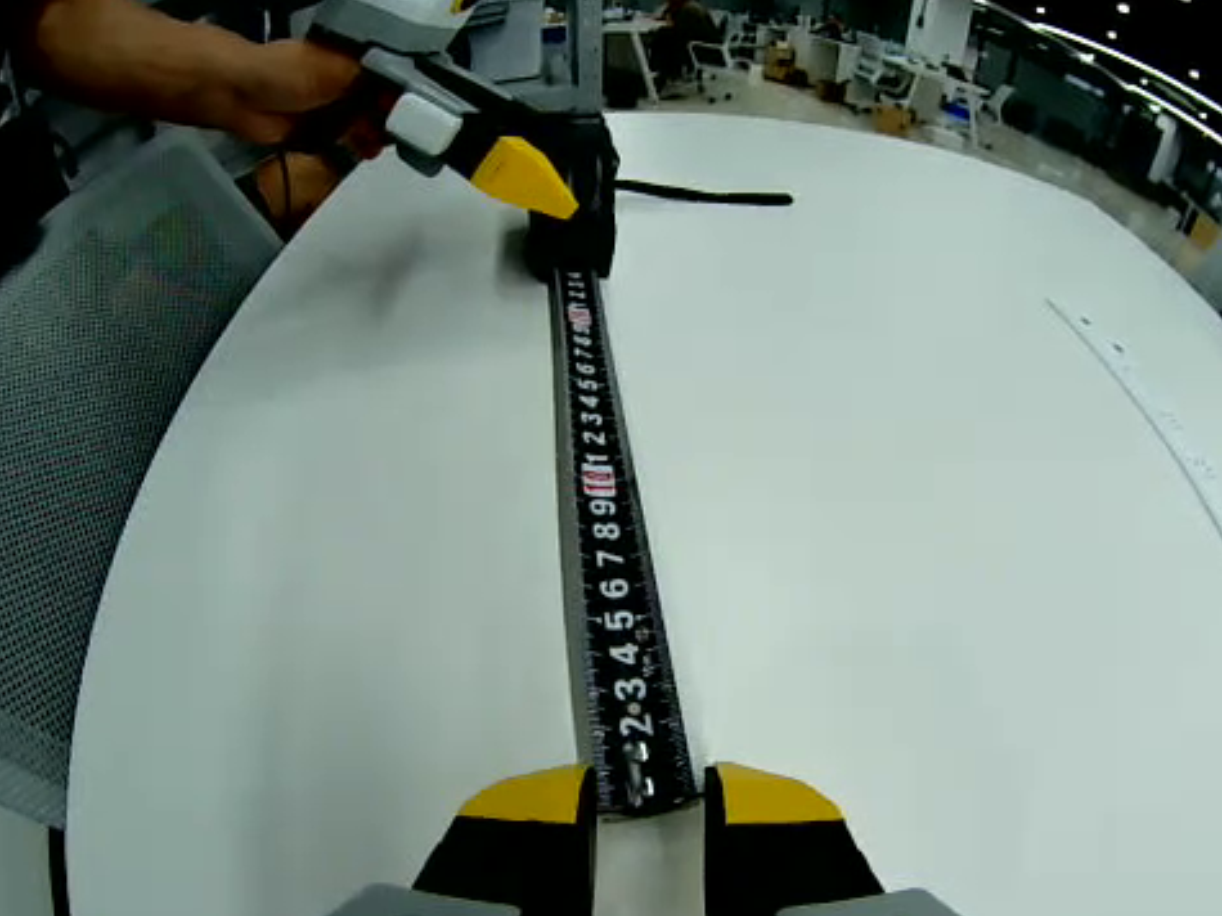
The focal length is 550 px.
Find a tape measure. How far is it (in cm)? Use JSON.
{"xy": [613, 613], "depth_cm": 14.9}
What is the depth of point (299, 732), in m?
0.13
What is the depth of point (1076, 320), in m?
0.31
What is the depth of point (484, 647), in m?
0.15
